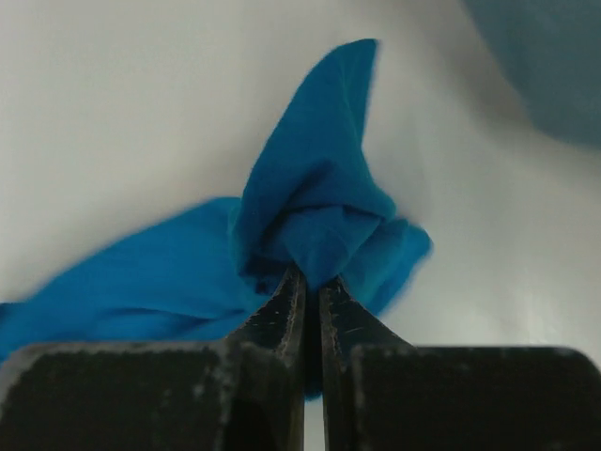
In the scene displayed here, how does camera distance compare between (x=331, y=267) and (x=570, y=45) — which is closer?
(x=331, y=267)

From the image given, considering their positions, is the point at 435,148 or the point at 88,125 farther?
the point at 88,125

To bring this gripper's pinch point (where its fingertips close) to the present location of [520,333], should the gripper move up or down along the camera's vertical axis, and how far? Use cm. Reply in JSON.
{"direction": "down", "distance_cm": 5.0}

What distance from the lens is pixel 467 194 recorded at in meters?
0.266

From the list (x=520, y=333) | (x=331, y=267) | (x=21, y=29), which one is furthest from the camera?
(x=21, y=29)

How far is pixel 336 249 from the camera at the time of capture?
0.125m

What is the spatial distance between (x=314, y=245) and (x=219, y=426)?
96 mm

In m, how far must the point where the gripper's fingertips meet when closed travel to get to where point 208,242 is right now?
0.161

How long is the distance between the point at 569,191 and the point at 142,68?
1.124ft

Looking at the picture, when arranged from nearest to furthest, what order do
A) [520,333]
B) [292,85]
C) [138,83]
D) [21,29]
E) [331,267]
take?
[331,267], [520,333], [292,85], [138,83], [21,29]

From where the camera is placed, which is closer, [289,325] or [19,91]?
[289,325]

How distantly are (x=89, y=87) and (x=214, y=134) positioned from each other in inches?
5.31

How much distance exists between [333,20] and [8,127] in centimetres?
31.3

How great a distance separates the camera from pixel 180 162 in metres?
0.328

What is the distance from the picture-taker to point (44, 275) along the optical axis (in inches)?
13.76

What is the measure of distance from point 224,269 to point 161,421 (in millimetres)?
260

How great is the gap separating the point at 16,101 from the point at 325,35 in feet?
0.971

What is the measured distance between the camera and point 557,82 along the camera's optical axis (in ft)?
0.851

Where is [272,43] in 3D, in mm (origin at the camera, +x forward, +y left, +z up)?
(320, 22, 144)

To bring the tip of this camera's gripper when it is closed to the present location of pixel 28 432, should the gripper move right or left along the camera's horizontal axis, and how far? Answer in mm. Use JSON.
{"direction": "left", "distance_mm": 25}

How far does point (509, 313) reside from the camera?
25.0cm

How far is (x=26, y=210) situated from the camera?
14.32 inches

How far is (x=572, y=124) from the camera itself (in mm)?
254

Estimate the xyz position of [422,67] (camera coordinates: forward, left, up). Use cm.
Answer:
(28.5, -8.7, 11.3)

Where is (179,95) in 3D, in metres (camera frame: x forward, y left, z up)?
(0.337, 0.099, 0.107)

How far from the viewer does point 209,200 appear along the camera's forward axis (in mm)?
311

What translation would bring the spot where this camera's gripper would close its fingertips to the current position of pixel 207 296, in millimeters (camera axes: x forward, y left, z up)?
(137, 70, -32)
